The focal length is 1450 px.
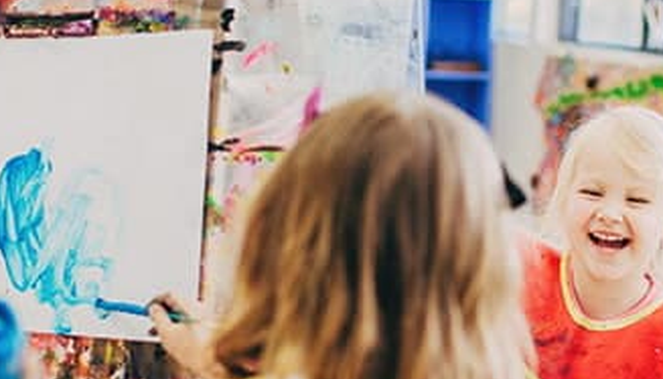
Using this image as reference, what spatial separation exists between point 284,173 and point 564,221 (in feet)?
2.60

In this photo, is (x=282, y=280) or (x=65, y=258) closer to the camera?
(x=282, y=280)

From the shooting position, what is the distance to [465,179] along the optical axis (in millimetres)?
1128

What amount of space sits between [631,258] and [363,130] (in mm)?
791

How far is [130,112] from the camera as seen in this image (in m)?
1.98

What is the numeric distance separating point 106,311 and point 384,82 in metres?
0.50

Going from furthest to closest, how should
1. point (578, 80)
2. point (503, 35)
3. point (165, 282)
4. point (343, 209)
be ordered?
point (503, 35), point (578, 80), point (165, 282), point (343, 209)

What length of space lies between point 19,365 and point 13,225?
3.21 ft

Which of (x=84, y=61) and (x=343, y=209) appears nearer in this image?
(x=343, y=209)

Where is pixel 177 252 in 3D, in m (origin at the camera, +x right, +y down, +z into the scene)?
(-0.20, 0.08, 1.94)

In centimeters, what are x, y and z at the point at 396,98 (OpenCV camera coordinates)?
(5, -7, 115)

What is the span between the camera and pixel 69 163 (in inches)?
78.6

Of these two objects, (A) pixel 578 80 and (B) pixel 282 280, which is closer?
(B) pixel 282 280

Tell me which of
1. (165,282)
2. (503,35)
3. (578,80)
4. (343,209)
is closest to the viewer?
(343,209)

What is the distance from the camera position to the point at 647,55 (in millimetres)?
4847

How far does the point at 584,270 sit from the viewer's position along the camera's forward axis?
1.86 metres

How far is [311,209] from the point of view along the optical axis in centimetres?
111

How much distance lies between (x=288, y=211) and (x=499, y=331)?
20 centimetres

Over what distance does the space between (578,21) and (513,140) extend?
563 millimetres

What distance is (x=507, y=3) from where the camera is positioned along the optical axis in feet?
22.5

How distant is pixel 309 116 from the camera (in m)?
2.06

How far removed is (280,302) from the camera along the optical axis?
1.13 m

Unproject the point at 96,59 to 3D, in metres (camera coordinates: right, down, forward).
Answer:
(-0.32, -0.18, 2.01)
